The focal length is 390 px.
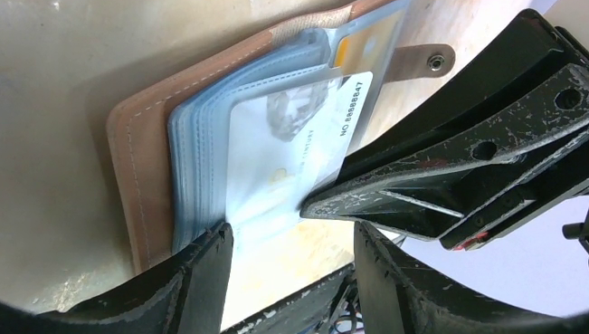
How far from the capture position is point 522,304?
727mm

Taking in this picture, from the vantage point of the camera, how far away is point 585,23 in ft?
0.506

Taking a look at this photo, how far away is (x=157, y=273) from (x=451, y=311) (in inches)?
2.49

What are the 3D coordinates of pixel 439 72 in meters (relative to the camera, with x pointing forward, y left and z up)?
(0.238, -0.087, 0.057)

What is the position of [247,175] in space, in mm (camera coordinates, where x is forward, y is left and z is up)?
(135, 16, -3)

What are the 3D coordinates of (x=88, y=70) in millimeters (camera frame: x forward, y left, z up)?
(81, 43, 20)

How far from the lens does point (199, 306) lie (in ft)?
0.312

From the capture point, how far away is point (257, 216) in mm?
158

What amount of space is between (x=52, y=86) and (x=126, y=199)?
3.4 centimetres

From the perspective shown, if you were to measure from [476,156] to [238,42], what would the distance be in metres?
0.105

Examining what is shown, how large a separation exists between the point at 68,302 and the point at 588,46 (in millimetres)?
203

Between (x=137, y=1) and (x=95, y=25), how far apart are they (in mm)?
11

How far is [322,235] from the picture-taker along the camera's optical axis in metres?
0.292

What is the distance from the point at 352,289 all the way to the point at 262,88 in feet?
1.338

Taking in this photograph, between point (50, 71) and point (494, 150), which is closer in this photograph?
point (50, 71)

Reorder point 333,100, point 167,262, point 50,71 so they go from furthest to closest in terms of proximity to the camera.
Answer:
1. point 333,100
2. point 167,262
3. point 50,71

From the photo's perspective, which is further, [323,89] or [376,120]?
[376,120]

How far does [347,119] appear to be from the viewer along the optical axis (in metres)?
0.168

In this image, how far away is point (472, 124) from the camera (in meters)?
0.168

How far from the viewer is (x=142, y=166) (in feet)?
0.321

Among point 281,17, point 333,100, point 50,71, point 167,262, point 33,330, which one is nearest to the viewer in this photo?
point 33,330

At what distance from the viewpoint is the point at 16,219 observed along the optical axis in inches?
3.27

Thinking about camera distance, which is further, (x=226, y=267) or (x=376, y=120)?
(x=376, y=120)
